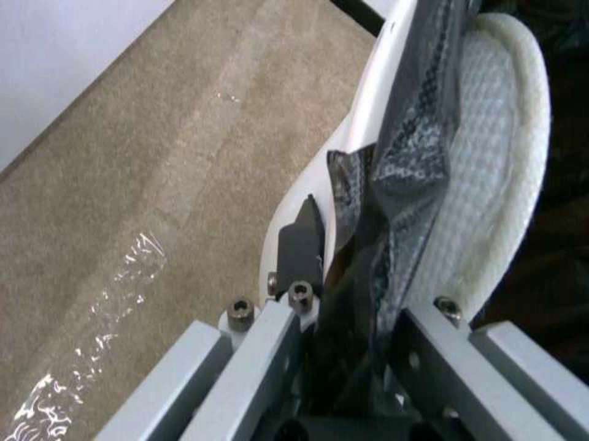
Question: Tell me how far into the scene the point at (299, 51) sits, measured from the camera. Use millimetres. Tell me briefly.
Answer: Approximately 761 mm.

Question: Would the point at (24, 29) be farther from the viewpoint than the point at (323, 120)?
Answer: No.

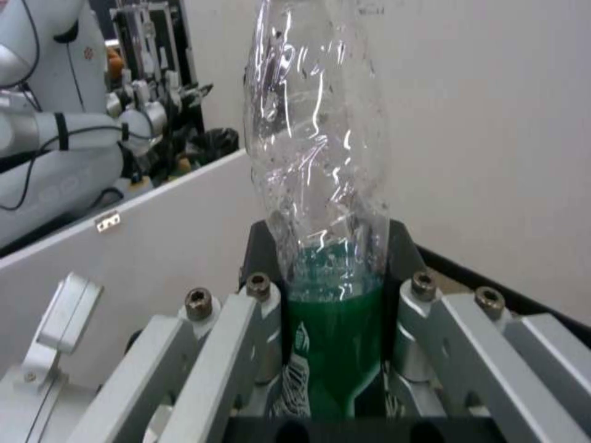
Question: Tell me how far into the scene the point at (157, 18) sits, measured from the camera. Use millimetres. Tell me briefly.
Answer: Approximately 2189 mm.

Question: Would the point at (514, 273) be farther from the viewpoint than the point at (555, 43)?
Answer: Yes.

